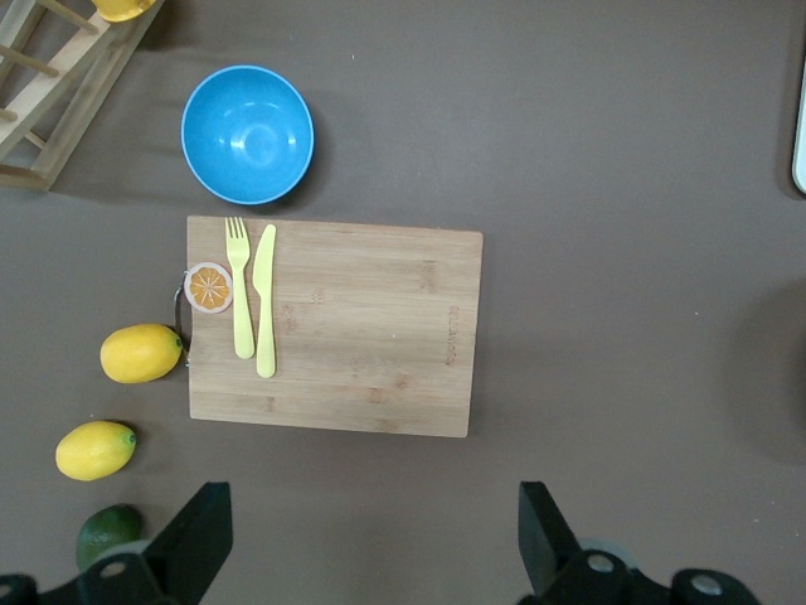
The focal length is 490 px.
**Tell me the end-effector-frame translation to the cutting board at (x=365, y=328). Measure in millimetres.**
Left by 37 millimeters, up by 5 millimeters, forward by 389 millimeters

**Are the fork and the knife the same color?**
Yes, both pale yellow-green

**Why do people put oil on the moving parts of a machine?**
Oil reduces friction, so the parts move smoothly and wear out more slowly.

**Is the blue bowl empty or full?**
Empty

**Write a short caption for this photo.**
Overhead view of a robot workspace with kitchen items and fruit

